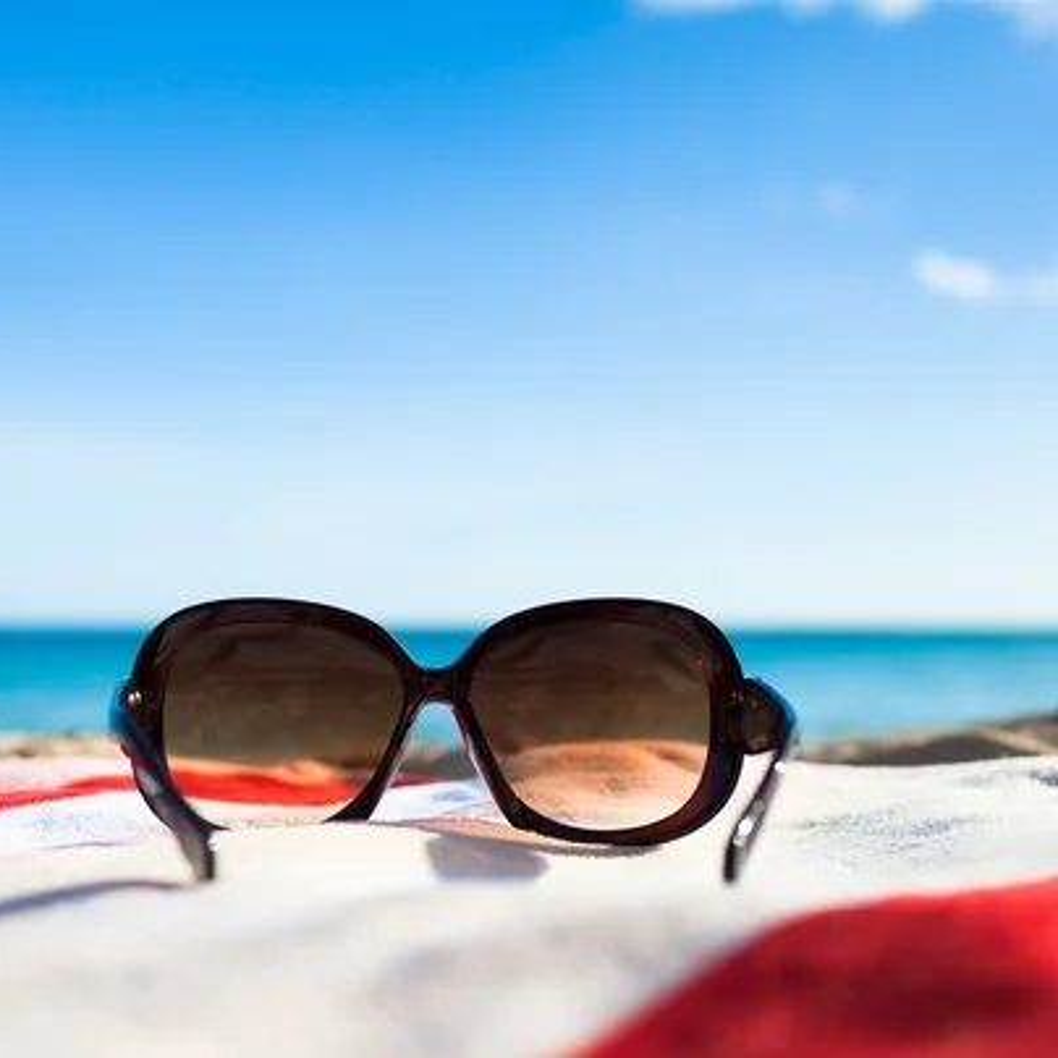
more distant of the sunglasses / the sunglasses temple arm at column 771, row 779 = sunglasses
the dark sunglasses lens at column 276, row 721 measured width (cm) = 5.5
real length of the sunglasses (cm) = 15.2
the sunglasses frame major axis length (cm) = 14.4
